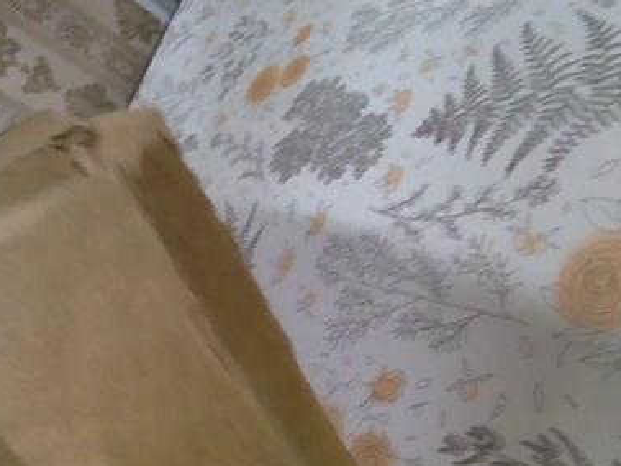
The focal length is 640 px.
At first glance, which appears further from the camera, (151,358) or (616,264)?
(616,264)

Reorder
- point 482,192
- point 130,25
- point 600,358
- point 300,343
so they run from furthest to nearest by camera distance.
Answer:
1. point 130,25
2. point 300,343
3. point 482,192
4. point 600,358

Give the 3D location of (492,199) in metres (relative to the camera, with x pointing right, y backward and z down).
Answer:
(0.096, -0.342, -0.017)

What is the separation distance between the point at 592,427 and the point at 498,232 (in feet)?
0.36

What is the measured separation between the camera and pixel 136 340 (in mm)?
80

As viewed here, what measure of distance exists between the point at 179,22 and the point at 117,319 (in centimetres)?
76.1

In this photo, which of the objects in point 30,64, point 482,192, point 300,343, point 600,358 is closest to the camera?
point 600,358

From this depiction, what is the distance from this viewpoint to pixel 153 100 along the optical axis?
28.82 inches

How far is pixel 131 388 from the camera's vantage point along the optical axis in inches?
3.25

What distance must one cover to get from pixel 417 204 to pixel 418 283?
0.05m

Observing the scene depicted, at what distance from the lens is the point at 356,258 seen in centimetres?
39.3

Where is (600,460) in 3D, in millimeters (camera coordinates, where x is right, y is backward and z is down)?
(114, -249, 89)

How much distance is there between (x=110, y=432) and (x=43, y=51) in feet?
2.63

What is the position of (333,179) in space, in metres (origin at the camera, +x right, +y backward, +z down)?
(0.015, -0.442, -0.036)

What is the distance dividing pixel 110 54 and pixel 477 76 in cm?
59.0

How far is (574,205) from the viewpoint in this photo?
307mm

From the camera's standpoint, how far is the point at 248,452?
8.4cm

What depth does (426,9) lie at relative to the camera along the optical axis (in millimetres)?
452

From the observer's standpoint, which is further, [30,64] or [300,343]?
[30,64]

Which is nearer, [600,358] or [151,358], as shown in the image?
[151,358]

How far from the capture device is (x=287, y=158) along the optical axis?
49.2 cm

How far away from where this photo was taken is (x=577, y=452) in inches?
10.06

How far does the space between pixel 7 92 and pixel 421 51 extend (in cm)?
55.1
